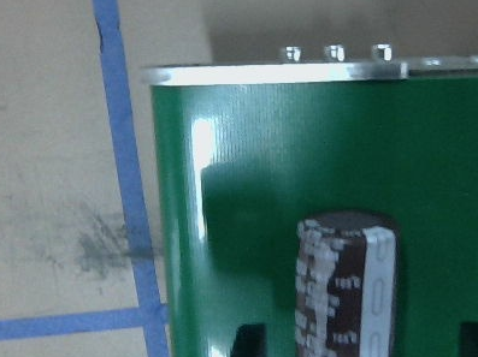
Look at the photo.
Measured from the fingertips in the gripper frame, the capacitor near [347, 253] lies 0 in to the left, 1 in up and 1 in forward.
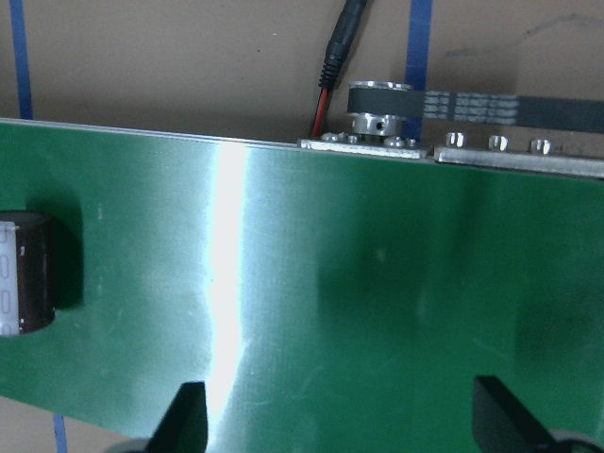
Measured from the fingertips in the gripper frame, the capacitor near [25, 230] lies 5 in to the left, 2 in up and 1 in forward.
